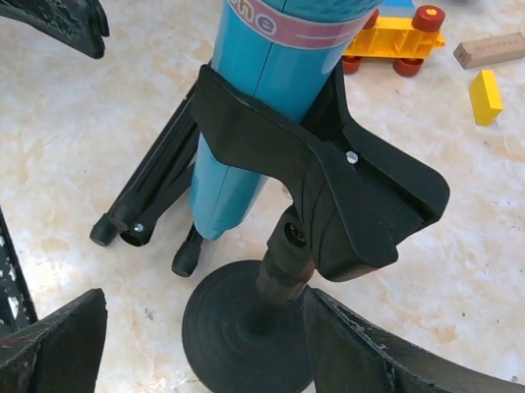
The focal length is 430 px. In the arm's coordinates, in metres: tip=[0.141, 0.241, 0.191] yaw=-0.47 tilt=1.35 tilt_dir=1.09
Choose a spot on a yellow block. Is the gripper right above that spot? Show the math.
Yellow block: pixel (487, 103)
Spot straight below the gripper: (198, 379)
Gap right in the picture ≈ 0.273 m
Gap up in the picture ≈ 0.250 m
Picture right, in the arm's axes = (cos(yaw), sin(yaw)) = (cos(-0.47), sin(-0.47)) = (0.892, -0.453)
Picture up, in the arm's axes = (-sin(yaw), cos(yaw)) = (0.453, 0.892)
Move = gap right × picture right + gap up × picture up = 0.273 × (0.892, -0.453) + 0.250 × (0.453, 0.892) = (0.357, 0.099) m
Goal = tip + move = (0.141, 0.241) + (0.357, 0.099) = (0.498, 0.340) m
Distance to move = √(0.357² + 0.099²) = 0.370 m
Lined up (within 0.02 m)? 0.370 ≥ 0.02, so no
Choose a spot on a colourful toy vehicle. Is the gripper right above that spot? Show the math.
Colourful toy vehicle: pixel (399, 38)
Spot straight below the gripper: (198, 379)
Gap right in the picture ≈ 0.192 m
Gap up in the picture ≈ 0.315 m
Picture right, in the arm's axes = (cos(yaw), sin(yaw)) = (cos(-0.47), sin(-0.47)) = (0.892, -0.453)
Picture up, in the arm's axes = (-sin(yaw), cos(yaw)) = (0.453, 0.892)
Move = gap right × picture right + gap up × picture up = 0.192 × (0.892, -0.453) + 0.315 × (0.453, 0.892) = (0.314, 0.194) m
Goal = tip + move = (0.141, 0.241) + (0.314, 0.194) = (0.455, 0.435) m
Distance to move = √(0.314² + 0.194²) = 0.369 m
Lined up (within 0.02 m)? 0.369 ≥ 0.02, so no
